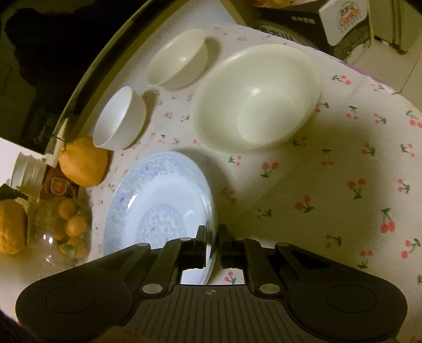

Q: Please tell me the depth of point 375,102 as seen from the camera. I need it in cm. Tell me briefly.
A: The distance from the camera to point 375,102 is 11.2cm.
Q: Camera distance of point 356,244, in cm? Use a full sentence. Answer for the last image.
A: As far as I can tell, point 356,244 is 9.9cm from the camera.
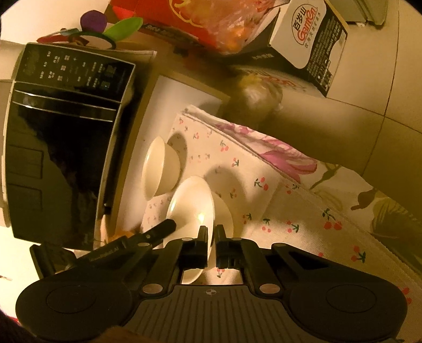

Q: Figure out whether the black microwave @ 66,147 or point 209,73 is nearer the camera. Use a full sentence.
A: Looking at point 209,73 and the black microwave @ 66,147, the camera sits closer to the black microwave @ 66,147.
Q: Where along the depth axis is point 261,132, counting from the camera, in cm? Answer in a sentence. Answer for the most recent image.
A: The distance between the camera and point 261,132 comes out to 59.0cm.
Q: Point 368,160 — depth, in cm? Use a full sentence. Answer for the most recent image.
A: As far as I can tell, point 368,160 is 32.3cm from the camera.
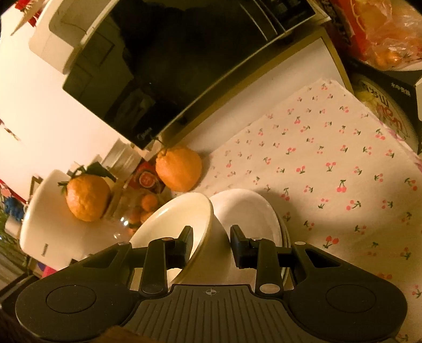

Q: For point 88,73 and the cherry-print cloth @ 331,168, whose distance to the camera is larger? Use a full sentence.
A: Checking point 88,73 against the cherry-print cloth @ 331,168, the farther from the camera turns out to be point 88,73.
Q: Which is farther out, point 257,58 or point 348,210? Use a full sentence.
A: Between point 257,58 and point 348,210, the greater distance from the camera belongs to point 257,58.
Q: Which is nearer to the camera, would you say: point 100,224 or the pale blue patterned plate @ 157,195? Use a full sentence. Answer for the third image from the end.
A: Between the pale blue patterned plate @ 157,195 and point 100,224, the nearer to the camera turns out to be the pale blue patterned plate @ 157,195.
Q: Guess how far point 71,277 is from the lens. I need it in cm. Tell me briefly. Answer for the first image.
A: Along the camera's viewing axis, point 71,277 is 5.1cm out.
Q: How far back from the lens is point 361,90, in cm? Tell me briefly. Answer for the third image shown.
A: Point 361,90 lies at roughly 43.5cm from the camera.
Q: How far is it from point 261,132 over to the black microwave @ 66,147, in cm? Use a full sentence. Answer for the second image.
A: As the crow flies, point 261,132 to the black microwave @ 66,147 is 51.5cm.
